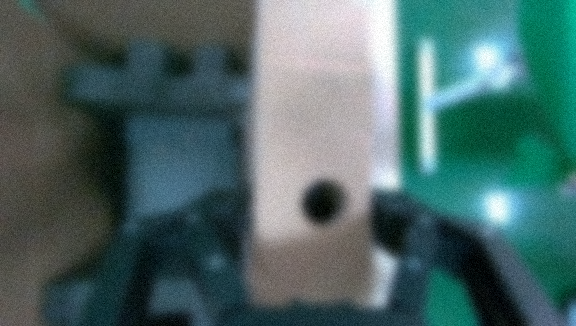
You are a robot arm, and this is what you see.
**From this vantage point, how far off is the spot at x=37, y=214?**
From the lens, the spot at x=37, y=214 is about 12.7 inches away.

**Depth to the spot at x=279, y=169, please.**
The depth of the spot at x=279, y=169 is 4.7 inches.

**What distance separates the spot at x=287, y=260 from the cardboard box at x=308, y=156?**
From the spot at x=287, y=260 to the cardboard box at x=308, y=156 it is 1.7 inches.

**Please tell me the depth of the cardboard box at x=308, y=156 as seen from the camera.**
The cardboard box at x=308, y=156 sits 4.8 inches from the camera.

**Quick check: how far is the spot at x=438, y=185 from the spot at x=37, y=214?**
The actual distance between the spot at x=438, y=185 and the spot at x=37, y=214 is close to 48.8 inches.

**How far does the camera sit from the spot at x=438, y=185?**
The distance between the camera and the spot at x=438, y=185 comes out to 47.1 inches.

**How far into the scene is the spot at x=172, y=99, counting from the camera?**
Looking through the camera, the spot at x=172, y=99 is about 14.7 inches away.

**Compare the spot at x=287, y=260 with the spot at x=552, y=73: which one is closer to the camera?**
Of the spot at x=287, y=260 and the spot at x=552, y=73, the shallower in depth is the spot at x=287, y=260.

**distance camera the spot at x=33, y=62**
From the lens, the spot at x=33, y=62 is about 12.1 inches away.

